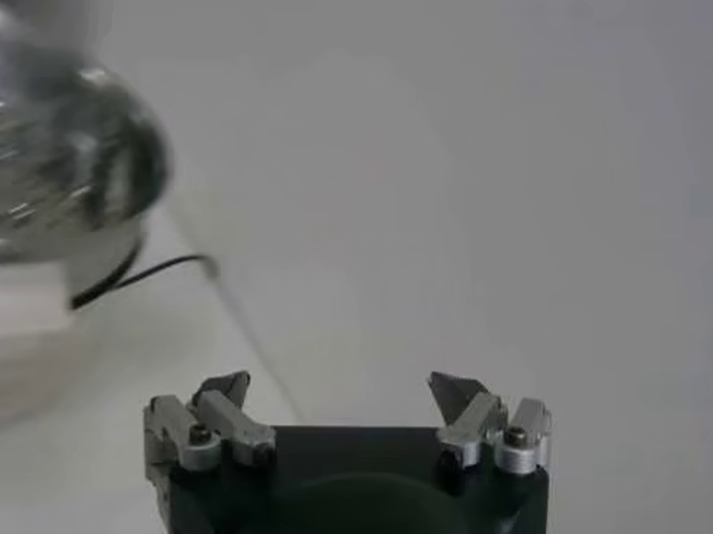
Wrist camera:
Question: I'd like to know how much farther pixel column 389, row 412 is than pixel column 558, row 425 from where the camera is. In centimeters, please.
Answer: Around 11.6 cm

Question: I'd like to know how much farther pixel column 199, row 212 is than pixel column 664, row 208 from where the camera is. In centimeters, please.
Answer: Around 31.1 cm

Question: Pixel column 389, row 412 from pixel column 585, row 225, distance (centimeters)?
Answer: Around 26.5 cm

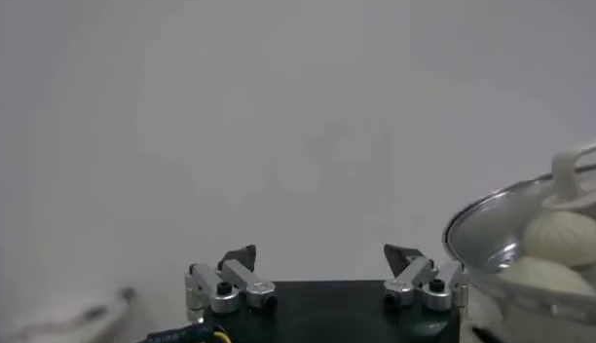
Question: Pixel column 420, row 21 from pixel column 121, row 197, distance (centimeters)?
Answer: Around 63.3 cm

